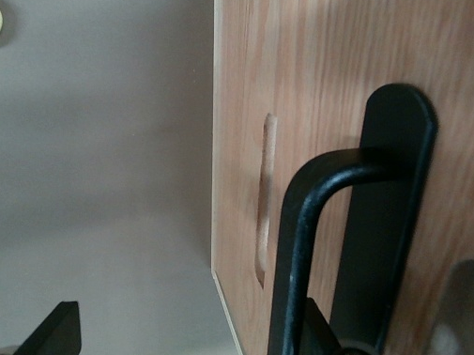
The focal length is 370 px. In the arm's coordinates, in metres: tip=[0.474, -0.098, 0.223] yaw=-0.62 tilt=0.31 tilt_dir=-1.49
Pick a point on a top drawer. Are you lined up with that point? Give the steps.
Top drawer: at (330, 82)
Going straight down, the gripper lands at: (152, 139)
Gap right in the image ≈ 0.066 m
Gap up in the image ≈ 0.086 m
Image right, in the arm's axes = (cos(yaw), sin(yaw)) = (cos(-0.62), sin(-0.62)) = (0.814, -0.581)
Image up, in the arm's axes = (-sin(yaw), cos(yaw)) = (0.581, 0.814)
Move = gap right × image right + gap up × image up = 0.066 × (0.814, -0.581) + 0.086 × (0.581, 0.814) = (0.104, 0.032) m
Target = tip + move = (0.474, -0.098) + (0.104, 0.032) = (0.578, -0.066) m
Length of the move = √(0.104² + 0.032²) = 0.109 m
Lined up (within 0.02 m)? 0.109 ≥ 0.02, so no
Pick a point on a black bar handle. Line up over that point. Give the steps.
Black bar handle: at (302, 251)
Going straight down, the gripper lands at: (152, 139)
Gap right in the image ≈ 0.034 m
Gap up in the image ≈ 0.042 m, after correcting for the viewing angle (in raw pixels, the point is below the landing spot)
Image right, in the arm's axes = (cos(yaw), sin(yaw)) = (cos(-0.62), sin(-0.62)) = (0.814, -0.581)
Image up, in the arm's axes = (-sin(yaw), cos(yaw)) = (0.581, 0.814)
Move = gap right × image right + gap up × image up = 0.034 × (0.814, -0.581) + 0.042 × (0.581, 0.814) = (0.052, 0.014) m
Target = tip + move = (0.474, -0.098) + (0.052, 0.014) = (0.526, -0.084) m
Length of the move = √(0.052² + 0.014²) = 0.054 m
Lined up before moving (within 0.02 m)? 0.054 ≥ 0.02, so no
